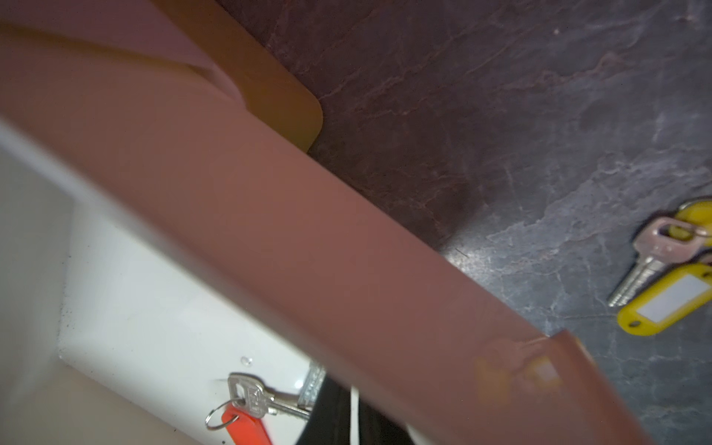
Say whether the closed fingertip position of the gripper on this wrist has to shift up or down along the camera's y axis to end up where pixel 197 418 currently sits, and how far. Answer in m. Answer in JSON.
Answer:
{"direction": "down", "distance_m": 0.058}

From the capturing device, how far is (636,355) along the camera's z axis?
151mm

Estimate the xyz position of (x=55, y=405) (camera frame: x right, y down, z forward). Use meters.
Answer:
(-0.161, 0.096, 0.136)

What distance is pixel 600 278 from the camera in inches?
5.59

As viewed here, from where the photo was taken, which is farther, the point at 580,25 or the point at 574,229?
the point at 574,229

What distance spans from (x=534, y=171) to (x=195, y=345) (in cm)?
19.1

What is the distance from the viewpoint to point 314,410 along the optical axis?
65 mm

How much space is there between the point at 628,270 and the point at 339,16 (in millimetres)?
203

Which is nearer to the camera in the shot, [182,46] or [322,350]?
[322,350]

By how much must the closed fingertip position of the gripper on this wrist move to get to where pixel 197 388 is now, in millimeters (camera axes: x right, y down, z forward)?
(-83, 34, 38)

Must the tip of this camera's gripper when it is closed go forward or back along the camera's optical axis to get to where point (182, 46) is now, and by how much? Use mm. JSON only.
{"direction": "back", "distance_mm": 23}

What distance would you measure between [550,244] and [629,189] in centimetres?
4.2

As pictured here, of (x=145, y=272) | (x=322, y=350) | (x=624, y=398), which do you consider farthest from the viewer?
(x=624, y=398)

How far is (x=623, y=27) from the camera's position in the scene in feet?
0.353

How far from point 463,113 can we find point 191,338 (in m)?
0.172

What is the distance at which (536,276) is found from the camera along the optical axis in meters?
0.150

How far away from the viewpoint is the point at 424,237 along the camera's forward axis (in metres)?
0.159

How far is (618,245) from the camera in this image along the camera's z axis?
135 millimetres

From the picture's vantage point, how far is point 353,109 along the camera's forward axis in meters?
0.144

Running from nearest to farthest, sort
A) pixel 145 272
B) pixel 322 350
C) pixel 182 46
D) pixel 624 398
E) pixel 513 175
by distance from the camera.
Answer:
pixel 322 350 → pixel 182 46 → pixel 145 272 → pixel 513 175 → pixel 624 398

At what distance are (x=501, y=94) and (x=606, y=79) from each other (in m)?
0.043

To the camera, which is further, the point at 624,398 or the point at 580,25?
the point at 624,398

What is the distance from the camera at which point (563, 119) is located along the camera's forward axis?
123mm

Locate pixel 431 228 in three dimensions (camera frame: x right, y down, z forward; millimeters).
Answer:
(50, 6, 156)

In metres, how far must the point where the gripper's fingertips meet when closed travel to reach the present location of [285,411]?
0.059

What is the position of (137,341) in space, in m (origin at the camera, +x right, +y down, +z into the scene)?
(-0.110, 0.060, 0.128)

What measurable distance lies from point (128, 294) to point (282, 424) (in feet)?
0.314
